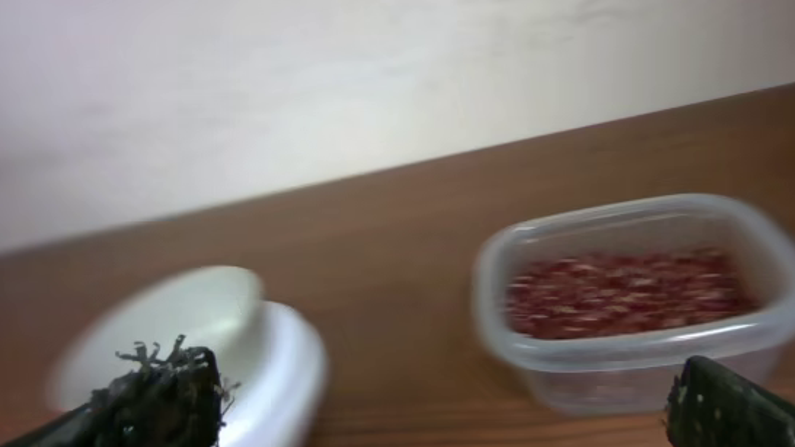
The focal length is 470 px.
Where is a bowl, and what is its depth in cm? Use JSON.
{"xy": [597, 376], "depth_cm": 22.8}
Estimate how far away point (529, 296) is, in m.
0.284
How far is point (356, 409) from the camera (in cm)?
31.2
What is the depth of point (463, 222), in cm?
48.0
